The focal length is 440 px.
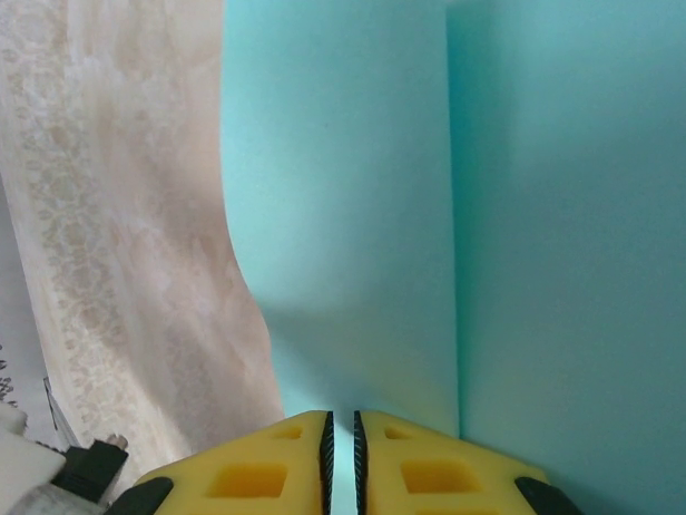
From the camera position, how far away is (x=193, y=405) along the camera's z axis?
0.17 metres

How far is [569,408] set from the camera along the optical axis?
62mm

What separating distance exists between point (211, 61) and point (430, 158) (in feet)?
0.24

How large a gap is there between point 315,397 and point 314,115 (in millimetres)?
63

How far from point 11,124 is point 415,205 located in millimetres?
398

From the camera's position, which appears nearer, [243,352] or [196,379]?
[243,352]

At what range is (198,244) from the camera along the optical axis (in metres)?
0.14

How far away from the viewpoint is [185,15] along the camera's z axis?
117 millimetres

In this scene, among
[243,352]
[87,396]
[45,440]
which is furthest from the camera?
[45,440]

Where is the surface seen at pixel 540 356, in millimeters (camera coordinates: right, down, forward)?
(29, 15, 64)

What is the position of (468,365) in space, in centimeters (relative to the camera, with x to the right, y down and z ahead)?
(2.1, 1.8, 7.4)

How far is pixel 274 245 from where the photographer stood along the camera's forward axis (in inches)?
3.96

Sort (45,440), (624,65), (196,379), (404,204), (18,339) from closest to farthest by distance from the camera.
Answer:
1. (624,65)
2. (404,204)
3. (196,379)
4. (18,339)
5. (45,440)

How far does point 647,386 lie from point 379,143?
0.05 meters

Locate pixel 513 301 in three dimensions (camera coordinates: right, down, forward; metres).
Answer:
(0.025, 0.007, 0.065)

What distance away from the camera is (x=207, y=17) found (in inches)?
4.32

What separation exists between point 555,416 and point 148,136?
148mm

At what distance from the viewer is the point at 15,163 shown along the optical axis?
1.236 feet

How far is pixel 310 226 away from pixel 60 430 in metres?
0.63

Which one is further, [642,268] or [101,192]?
[101,192]

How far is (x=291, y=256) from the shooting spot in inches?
3.84

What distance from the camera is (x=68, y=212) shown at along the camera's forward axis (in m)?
0.27

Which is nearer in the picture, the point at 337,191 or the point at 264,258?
the point at 337,191
